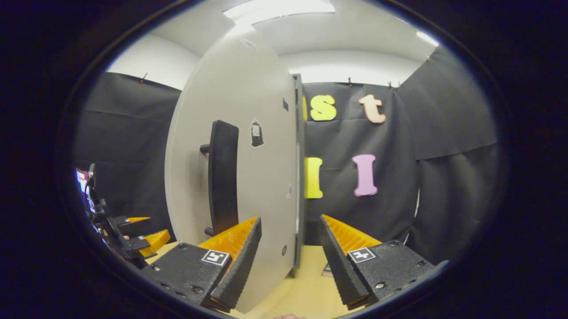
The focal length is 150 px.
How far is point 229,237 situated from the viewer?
0.099 m

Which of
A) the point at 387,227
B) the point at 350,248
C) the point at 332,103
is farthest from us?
the point at 332,103

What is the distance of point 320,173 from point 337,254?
84.6 cm

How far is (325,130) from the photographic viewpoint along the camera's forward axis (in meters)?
0.936

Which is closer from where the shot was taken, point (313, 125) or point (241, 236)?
point (241, 236)

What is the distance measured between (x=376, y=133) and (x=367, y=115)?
0.533 ft

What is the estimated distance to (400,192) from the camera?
2.301 feet

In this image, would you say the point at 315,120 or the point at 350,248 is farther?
the point at 315,120

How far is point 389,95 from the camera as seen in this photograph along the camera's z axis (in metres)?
0.796

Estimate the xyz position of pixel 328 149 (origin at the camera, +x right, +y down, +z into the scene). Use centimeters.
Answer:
(28.4, -9.7, 90.9)

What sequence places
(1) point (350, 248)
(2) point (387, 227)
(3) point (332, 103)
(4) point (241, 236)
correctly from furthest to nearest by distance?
(3) point (332, 103)
(2) point (387, 227)
(4) point (241, 236)
(1) point (350, 248)

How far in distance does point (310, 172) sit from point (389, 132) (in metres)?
0.656

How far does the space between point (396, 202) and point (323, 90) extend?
1108 mm

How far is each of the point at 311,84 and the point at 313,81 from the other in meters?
0.110

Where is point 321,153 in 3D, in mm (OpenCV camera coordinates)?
(243, -73, 918)

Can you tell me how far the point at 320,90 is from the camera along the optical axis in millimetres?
999

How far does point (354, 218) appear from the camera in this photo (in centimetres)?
79.0

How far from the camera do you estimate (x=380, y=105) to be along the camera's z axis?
82.1 centimetres

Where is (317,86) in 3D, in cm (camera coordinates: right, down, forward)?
(26.7, -73.1, 101.6)

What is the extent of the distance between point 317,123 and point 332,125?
0.346 feet

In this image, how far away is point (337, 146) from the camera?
894 mm

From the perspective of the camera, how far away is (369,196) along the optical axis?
2.553 ft

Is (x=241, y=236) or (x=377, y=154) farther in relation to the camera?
(x=377, y=154)
